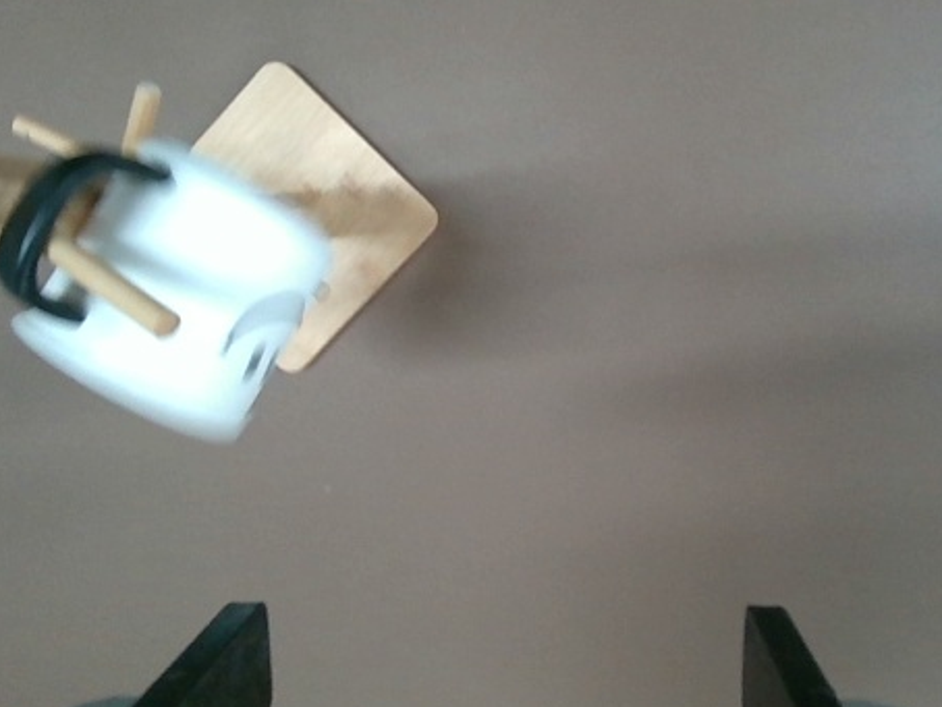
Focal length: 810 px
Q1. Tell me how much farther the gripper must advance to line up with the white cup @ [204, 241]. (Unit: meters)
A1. About 0.124 meters.

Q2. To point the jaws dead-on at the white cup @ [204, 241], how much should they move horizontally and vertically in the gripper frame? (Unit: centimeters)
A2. Move the gripper 11.4 centimeters to the left and 8.8 centimeters up.

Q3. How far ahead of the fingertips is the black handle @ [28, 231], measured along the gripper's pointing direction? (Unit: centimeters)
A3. Roughly 10.2 centimeters.

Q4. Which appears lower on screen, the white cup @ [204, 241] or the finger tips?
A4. In the photo, the finger tips appear lower than the white cup @ [204, 241].

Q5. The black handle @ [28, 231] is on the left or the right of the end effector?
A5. Left, I think.

